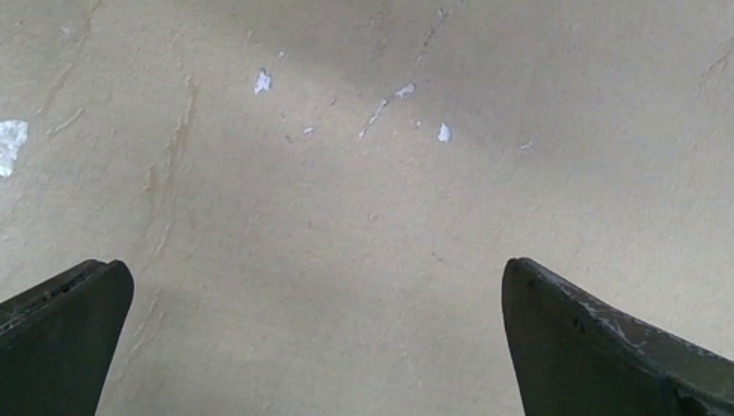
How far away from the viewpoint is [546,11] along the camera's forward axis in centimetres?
27.0

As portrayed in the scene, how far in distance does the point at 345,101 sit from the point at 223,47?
47 mm

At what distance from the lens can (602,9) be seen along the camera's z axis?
28.1 centimetres

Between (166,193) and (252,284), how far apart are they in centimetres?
4.1

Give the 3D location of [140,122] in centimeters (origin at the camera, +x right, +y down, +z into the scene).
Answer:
(-7.3, -2.8, 20.6)

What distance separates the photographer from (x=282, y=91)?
22.4cm

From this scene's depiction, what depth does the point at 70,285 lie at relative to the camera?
0.395 ft

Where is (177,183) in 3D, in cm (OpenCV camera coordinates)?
(-6.2, -0.8, 20.8)

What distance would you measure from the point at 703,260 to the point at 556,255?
76 mm

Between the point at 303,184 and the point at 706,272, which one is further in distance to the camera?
the point at 706,272

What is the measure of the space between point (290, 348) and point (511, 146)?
4.55 inches

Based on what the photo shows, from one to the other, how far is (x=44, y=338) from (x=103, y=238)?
95 millimetres

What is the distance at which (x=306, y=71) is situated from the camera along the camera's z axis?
228 millimetres

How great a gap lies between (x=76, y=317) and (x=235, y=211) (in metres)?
0.096

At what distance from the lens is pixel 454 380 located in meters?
0.238

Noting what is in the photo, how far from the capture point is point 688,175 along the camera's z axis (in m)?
0.290

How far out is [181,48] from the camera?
0.213m

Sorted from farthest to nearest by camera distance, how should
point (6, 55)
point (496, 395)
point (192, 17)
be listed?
point (496, 395)
point (192, 17)
point (6, 55)

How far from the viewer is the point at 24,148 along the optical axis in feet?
0.631

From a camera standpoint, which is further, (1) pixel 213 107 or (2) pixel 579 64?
(2) pixel 579 64

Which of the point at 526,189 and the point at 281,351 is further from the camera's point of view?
the point at 526,189

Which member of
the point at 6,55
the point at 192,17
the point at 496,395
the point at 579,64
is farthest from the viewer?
the point at 579,64

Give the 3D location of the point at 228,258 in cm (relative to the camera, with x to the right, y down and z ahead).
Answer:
(-4.6, 1.6, 21.2)
